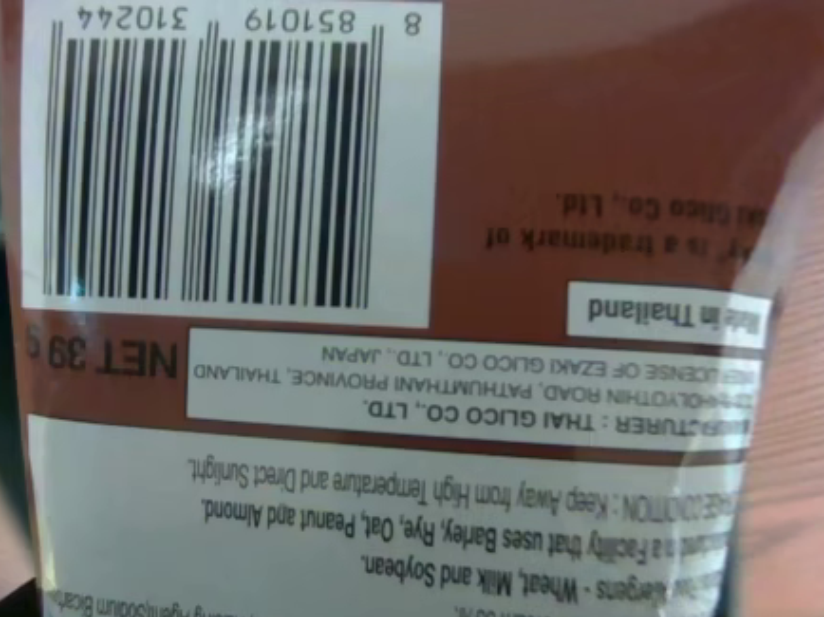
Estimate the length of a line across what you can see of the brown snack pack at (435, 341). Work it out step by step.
Actual span ≈ 6.9 cm
Opposite edges: (16, 341), (767, 341)
Span in the image = 767 - 16 = 751 px
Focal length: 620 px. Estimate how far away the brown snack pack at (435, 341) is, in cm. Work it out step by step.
Depth = focal length × actual span / span in the image = 620 × 6.9 / 751 = 5.7 cm
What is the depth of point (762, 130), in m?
0.051
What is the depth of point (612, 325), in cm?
5.2
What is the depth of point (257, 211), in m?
0.055
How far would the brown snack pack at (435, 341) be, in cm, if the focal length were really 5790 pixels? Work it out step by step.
Depth = focal length × actual span / span in the image = 5790 × 6.9 / 751 = 53.2 cm
